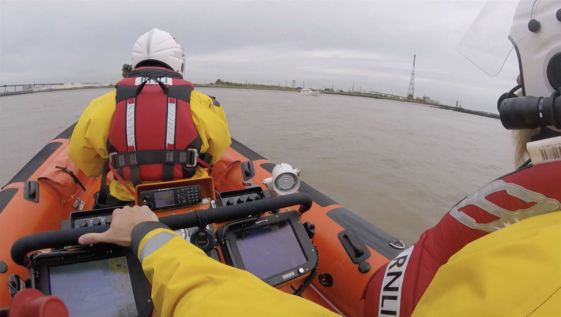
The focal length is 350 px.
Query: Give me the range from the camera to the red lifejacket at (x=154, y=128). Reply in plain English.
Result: 4.5 feet, roughly.
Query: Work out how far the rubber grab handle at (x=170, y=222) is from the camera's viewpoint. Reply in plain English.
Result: Its depth is about 3.0 feet.
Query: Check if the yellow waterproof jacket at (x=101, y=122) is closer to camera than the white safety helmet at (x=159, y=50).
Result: Yes
